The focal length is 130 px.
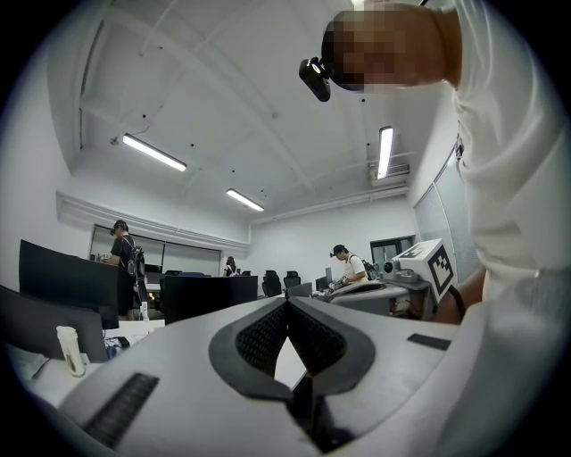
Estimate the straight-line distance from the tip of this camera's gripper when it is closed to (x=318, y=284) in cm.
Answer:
285.4

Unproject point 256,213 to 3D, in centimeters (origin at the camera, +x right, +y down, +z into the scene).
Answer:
(-111.3, -56.6, 493.1)

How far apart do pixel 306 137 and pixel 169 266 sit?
439.7 centimetres

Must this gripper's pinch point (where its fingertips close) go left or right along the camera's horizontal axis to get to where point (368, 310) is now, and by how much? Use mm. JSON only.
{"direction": "right", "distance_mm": 88}

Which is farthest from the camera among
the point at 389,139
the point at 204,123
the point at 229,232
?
the point at 229,232

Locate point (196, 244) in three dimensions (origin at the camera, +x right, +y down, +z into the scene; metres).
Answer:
(-2.545, 0.430, 3.417)

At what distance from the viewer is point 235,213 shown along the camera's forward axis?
461.6 centimetres

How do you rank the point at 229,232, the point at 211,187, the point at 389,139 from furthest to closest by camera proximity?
the point at 229,232
the point at 211,187
the point at 389,139

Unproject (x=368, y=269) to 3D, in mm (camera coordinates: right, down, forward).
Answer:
(1713, 836, 2501)

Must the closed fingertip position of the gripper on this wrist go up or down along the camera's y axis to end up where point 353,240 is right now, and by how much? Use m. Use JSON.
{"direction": "down", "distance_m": 0.246}

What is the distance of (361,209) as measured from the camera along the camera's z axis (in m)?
3.35

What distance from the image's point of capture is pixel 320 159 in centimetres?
285.2

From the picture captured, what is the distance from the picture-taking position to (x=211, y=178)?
3.07 meters

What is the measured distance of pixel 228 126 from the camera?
1907mm

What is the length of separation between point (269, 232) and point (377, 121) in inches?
160.22

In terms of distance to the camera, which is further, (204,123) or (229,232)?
(229,232)

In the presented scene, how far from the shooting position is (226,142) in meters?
2.22

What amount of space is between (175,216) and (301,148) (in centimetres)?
344.6

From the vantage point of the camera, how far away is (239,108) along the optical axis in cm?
154.3

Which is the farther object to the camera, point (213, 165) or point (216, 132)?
point (213, 165)

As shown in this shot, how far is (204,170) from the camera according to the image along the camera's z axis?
2.72 metres

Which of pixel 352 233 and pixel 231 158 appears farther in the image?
pixel 352 233

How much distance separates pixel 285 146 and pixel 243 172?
1.25m

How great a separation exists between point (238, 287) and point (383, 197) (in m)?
3.92

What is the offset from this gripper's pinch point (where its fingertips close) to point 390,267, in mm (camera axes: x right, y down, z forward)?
(159, 9, 73)

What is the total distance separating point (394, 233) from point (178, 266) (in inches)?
223.93

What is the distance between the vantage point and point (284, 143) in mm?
2413
